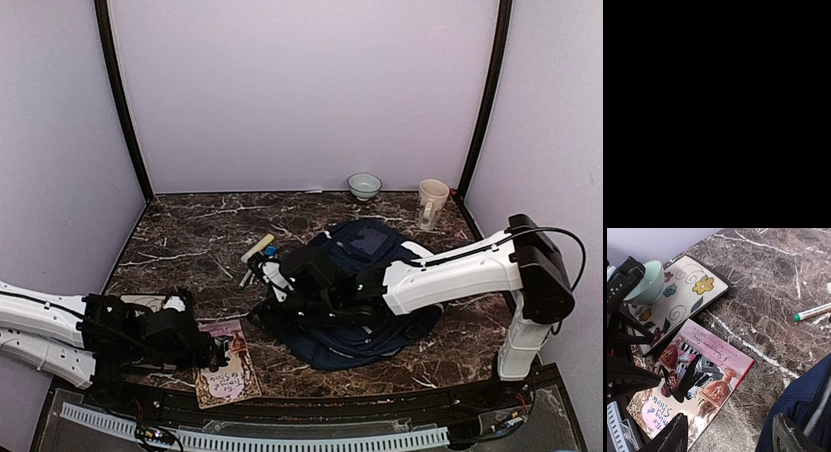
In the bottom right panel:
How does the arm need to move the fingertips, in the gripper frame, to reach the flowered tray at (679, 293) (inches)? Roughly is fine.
4 left, then 2 up, then 11 forward
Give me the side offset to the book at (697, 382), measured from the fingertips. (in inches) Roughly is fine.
2 left
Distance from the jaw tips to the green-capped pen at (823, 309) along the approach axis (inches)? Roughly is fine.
6
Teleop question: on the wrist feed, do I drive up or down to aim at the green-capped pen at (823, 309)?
up
